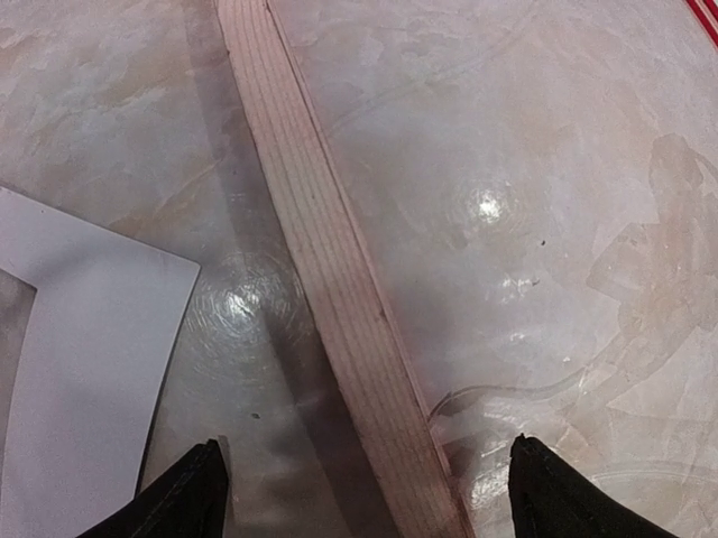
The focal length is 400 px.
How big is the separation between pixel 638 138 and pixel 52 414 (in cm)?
24.0

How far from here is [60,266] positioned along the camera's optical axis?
0.320 ft

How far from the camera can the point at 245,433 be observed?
0.099 m

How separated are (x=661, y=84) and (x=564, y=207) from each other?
111 millimetres

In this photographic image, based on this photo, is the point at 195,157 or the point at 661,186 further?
the point at 661,186

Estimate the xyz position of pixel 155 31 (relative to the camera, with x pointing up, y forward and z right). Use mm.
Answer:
(88, 114, -75)

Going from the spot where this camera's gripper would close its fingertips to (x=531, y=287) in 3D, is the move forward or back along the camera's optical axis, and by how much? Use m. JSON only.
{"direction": "forward", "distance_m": 0.022}

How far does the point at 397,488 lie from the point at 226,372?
0.185ft

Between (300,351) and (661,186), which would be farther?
(661,186)

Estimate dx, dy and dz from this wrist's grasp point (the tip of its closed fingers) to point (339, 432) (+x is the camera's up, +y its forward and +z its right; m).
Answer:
(0.006, 0.008, -0.007)

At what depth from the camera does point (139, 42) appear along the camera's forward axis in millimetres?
113

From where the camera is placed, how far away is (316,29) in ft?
0.397

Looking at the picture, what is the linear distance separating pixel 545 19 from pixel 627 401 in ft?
0.525

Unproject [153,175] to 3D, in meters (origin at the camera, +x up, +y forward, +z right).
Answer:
(0.029, 0.107, -0.063)

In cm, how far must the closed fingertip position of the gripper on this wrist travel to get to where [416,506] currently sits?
2.0

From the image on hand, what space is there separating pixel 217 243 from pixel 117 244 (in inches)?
1.25

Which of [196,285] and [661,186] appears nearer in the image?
[196,285]

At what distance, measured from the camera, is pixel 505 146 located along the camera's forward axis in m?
0.123

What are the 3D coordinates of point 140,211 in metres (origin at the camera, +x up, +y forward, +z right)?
(0.017, 0.105, -0.065)

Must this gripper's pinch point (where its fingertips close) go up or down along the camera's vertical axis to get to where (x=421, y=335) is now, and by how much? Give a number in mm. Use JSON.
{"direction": "up", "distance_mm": 32}

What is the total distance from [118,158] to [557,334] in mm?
150

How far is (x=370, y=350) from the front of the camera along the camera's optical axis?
104 mm

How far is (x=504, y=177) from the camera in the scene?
0.121m

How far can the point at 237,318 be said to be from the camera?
4.09 inches

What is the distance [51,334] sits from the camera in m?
0.094
